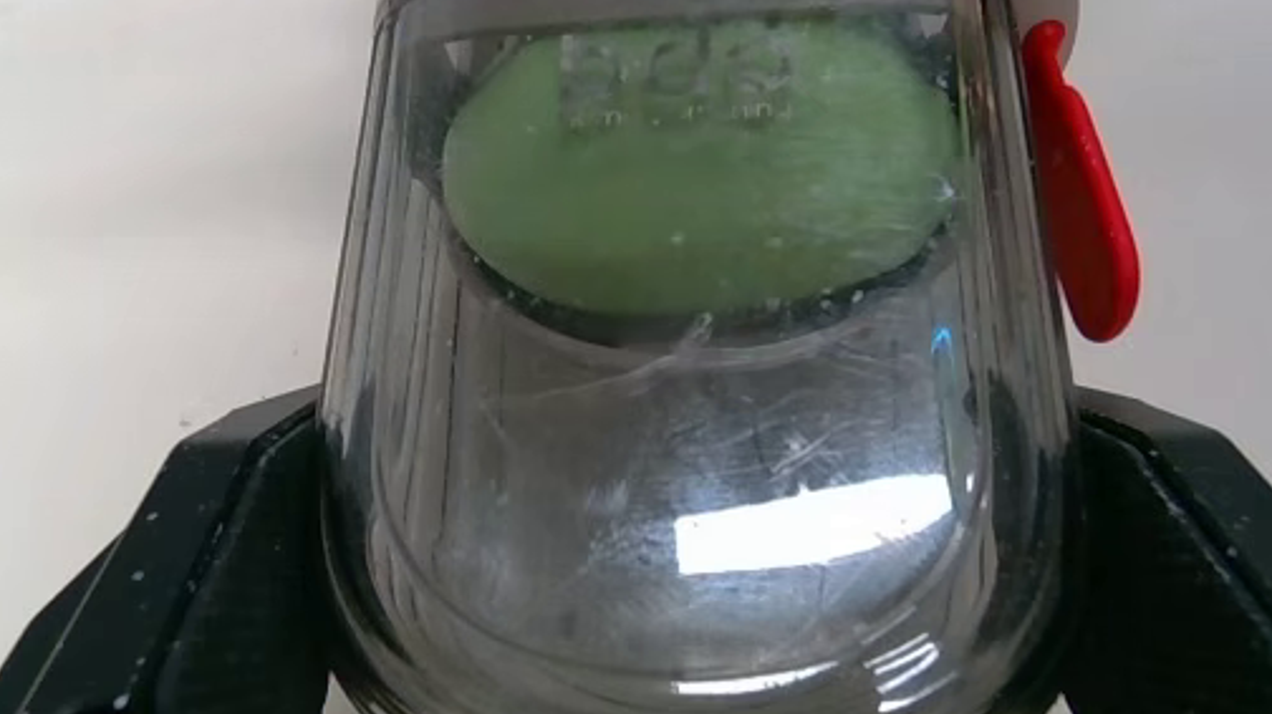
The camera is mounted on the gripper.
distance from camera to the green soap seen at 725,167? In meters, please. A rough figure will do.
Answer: roughly 0.08 m
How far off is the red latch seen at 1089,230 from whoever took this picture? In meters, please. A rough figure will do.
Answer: roughly 0.09 m
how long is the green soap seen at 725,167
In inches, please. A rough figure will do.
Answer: roughly 2 in
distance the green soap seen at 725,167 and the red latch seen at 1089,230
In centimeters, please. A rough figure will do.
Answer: roughly 4 cm
